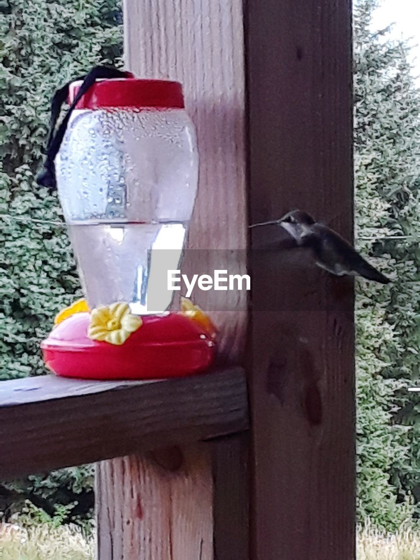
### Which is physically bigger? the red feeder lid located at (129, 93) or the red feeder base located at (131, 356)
The red feeder base

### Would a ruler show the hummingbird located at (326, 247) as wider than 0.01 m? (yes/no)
Yes

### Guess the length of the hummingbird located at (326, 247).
0.096 m

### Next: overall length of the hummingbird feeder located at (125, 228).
0.201 m

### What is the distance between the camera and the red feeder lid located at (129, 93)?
0.788 m

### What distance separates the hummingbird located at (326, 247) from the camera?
0.835 m

